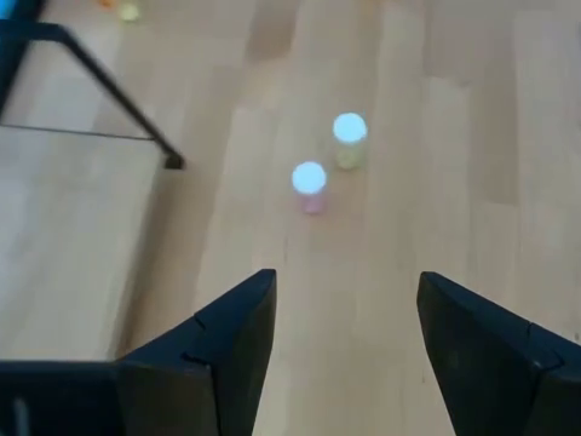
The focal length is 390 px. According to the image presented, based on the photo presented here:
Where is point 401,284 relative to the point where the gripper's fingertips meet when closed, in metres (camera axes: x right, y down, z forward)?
(0.081, 0.038, 0.229)

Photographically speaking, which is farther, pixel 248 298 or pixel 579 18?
pixel 579 18

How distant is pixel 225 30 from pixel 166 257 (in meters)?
0.254

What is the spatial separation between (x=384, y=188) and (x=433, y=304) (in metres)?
0.284

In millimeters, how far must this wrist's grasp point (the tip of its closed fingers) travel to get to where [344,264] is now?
241

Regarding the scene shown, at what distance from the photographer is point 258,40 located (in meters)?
0.426

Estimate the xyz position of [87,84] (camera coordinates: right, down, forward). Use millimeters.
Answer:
(-214, -142, 427)

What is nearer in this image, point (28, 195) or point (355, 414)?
point (355, 414)

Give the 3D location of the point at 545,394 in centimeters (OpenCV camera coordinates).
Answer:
(3.6, 2.5, 5.3)

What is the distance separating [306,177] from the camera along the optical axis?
0.306 meters

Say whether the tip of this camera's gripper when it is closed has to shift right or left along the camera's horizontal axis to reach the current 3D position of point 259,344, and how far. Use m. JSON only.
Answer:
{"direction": "left", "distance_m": 0.023}

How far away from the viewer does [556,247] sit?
1.093 ft

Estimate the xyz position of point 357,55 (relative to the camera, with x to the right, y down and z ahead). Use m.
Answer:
(0.071, -0.172, 0.410)

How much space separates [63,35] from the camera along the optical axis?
216 millimetres

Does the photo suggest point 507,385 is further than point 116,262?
No

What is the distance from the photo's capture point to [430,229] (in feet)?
1.145

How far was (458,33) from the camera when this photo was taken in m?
0.407

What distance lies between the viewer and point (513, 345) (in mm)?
62

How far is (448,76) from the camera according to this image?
0.393 m

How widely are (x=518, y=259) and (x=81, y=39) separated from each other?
19.86 inches

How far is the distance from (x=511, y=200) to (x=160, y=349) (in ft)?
1.198

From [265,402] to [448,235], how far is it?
0.699 feet

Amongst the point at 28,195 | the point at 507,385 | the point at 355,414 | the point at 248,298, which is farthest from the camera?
the point at 28,195

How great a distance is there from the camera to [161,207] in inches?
14.88

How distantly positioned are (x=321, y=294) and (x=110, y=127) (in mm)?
271

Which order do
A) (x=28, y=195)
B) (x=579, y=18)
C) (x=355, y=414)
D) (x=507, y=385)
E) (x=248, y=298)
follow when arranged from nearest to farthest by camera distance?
(x=507, y=385)
(x=248, y=298)
(x=355, y=414)
(x=28, y=195)
(x=579, y=18)

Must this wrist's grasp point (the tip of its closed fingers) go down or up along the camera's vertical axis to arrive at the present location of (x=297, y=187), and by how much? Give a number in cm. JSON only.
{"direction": "up", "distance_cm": 4.4}
